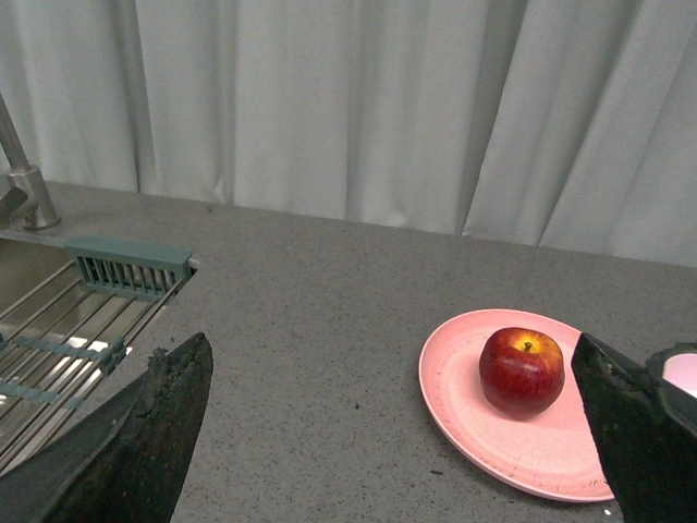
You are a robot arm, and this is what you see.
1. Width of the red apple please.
~0.073m
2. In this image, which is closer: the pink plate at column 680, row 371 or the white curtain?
The pink plate
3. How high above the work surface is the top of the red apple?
~0.079m
